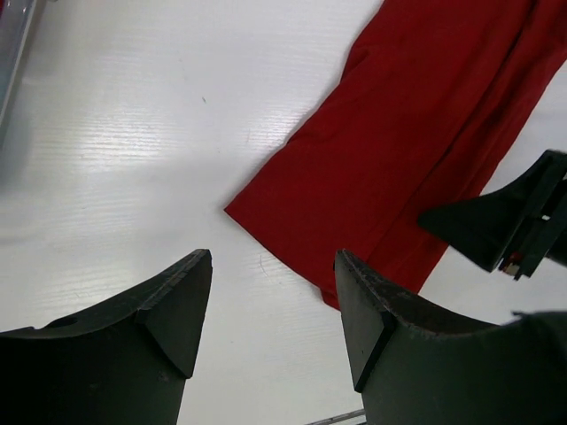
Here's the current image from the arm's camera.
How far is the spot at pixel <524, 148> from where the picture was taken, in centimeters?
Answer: 41.1 cm
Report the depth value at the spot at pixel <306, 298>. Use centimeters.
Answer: 35.4 cm
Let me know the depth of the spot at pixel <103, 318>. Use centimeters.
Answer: 7.7 cm
